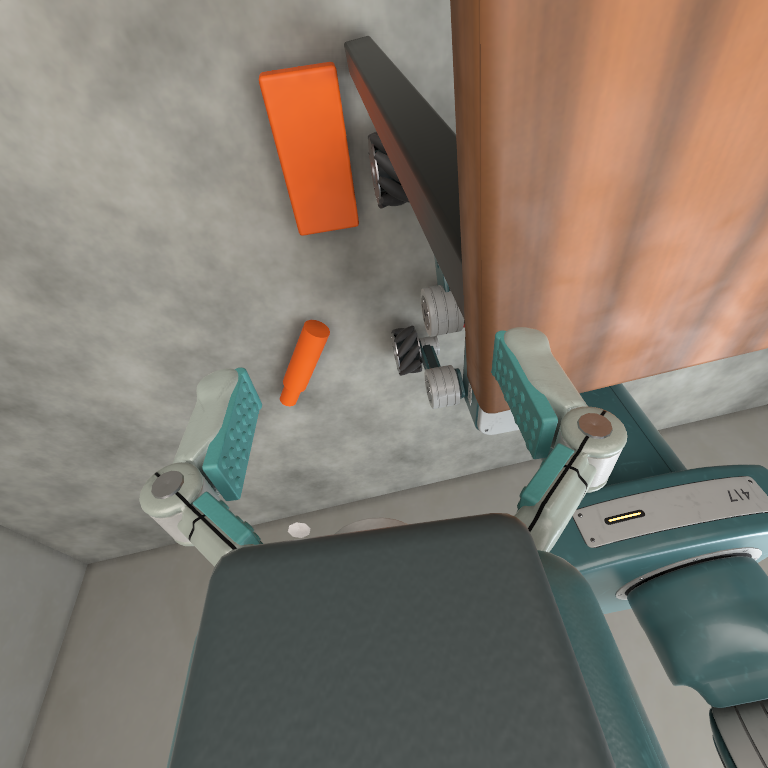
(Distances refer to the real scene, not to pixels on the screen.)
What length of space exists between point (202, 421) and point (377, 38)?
89.4cm

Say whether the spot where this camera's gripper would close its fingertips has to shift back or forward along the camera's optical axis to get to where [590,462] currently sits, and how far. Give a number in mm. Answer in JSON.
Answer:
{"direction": "back", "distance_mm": 35}

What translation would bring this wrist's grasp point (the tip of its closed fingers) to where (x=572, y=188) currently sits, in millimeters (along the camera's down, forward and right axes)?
(-68, 32, 74)

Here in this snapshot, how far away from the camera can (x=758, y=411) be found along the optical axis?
1.911 meters

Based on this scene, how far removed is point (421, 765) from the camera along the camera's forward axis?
0.027 m

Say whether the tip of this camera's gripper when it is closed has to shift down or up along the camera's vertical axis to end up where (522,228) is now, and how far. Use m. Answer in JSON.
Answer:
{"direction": "up", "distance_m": 0.056}

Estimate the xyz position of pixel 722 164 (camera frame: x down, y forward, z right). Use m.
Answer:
(-0.083, 0.155, 0.128)

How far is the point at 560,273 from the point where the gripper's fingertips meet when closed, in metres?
0.110

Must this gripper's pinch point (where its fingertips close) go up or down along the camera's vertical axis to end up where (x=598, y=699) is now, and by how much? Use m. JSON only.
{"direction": "down", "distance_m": 0.040}

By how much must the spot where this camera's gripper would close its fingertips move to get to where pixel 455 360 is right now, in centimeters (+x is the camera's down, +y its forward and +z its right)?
(-7.4, 125.5, 24.4)

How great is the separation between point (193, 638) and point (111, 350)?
130.0 cm

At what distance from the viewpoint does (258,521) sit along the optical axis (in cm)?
198.3

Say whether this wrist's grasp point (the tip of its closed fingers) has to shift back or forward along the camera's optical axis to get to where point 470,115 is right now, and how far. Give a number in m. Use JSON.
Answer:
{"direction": "forward", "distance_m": 0.020}

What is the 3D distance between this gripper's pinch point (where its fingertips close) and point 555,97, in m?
0.104

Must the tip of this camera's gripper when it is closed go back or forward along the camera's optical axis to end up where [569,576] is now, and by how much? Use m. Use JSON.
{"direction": "back", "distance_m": 0.065}

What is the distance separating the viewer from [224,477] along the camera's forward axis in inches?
3.70

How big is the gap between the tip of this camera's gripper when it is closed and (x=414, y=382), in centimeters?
130.8

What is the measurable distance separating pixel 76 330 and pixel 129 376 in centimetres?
18.9

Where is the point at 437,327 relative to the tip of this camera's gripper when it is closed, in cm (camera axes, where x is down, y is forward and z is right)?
(-9.5, 60.2, 9.8)

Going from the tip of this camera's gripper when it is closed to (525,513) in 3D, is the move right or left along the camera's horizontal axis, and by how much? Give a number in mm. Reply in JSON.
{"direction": "right", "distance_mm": 30}
